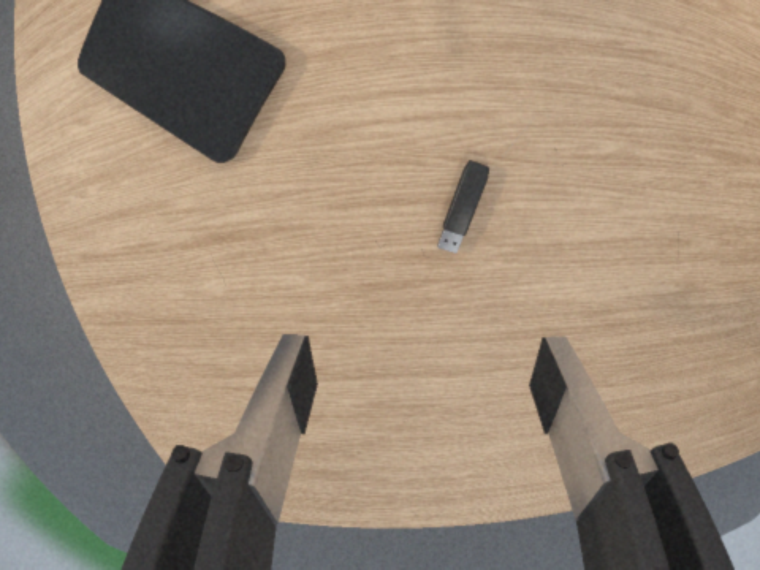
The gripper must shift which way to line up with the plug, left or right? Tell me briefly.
Right, I think.

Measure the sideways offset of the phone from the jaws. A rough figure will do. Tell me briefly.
Just about 0.13 m left.

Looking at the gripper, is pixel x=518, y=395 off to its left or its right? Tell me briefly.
Right!

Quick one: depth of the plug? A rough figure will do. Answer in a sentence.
The plug sits about 0.20 m away.

